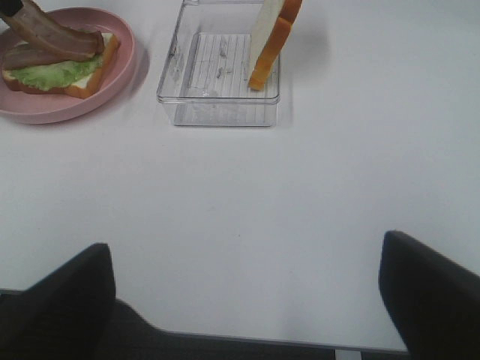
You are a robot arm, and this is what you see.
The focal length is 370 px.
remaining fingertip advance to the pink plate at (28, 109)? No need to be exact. Around 35 cm.
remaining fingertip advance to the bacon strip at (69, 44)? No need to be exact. Around 38 cm.
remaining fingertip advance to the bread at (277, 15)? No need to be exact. Around 30 cm.
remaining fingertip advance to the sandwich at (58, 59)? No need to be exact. Around 38 cm.
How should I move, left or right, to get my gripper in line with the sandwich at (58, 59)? Left.
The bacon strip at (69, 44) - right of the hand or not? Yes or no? No.
